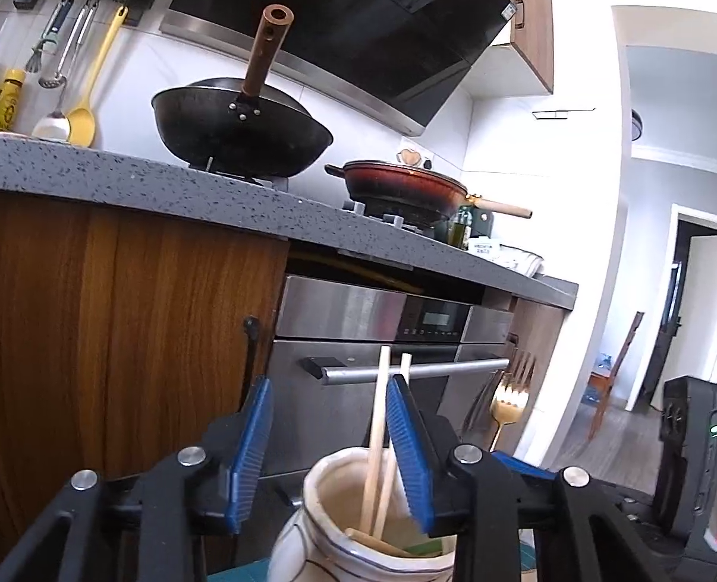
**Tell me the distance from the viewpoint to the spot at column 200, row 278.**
33.7 cm

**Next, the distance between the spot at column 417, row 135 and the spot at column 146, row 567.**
129.4 cm

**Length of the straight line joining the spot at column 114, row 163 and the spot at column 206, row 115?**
29.5 cm

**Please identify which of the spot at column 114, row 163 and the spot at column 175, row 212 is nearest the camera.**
The spot at column 114, row 163

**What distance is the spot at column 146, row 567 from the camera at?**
4.2 cm

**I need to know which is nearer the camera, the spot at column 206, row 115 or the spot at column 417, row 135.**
The spot at column 206, row 115

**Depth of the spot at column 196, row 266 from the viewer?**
33.3 cm

